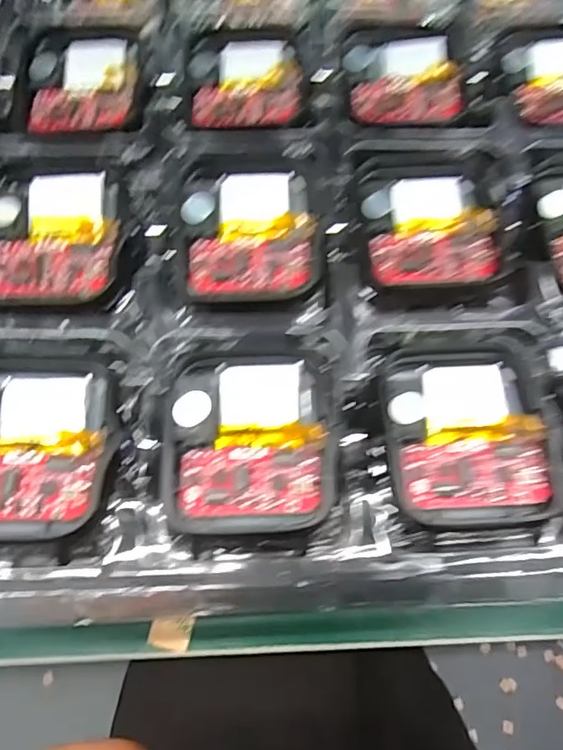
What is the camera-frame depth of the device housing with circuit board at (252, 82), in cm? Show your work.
Edges: (189, 80), (303, 80)
True size across the view ≈ 3.5 cm
Size in pixels = 303 - 189 = 114 px
Focal length ≈ 520 px
Depth = focal length × true size / size in pixels = 520 × 3.5 / 114 = 16.0 cm
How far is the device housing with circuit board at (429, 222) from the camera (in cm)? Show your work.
Edges: (365, 230), (498, 230)
True size across the view ≈ 3.5 cm
Size in pixels = 498 - 365 = 133 px
Depth = focal length × true size / size in pixels = 520 × 3.5 / 133 = 13.7 cm
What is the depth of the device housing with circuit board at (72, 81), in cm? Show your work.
Edges: (16, 81), (143, 81)
True size across the view ≈ 3.8 cm
Size in pixels = 143 - 16 = 127 px
Depth = focal length × true size / size in pixels = 520 × 3.8 / 127 = 15.6 cm
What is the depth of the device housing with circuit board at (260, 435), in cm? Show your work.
Edges: (252, 355), (251, 534)
True size across the view ≈ 4.0 cm
Size in pixels = √((252 - 251)² + (534 - 355)²) = 179 px
Depth = focal length × true size / size in pixels = 520 × 4.0 / 179 = 11.6 cm
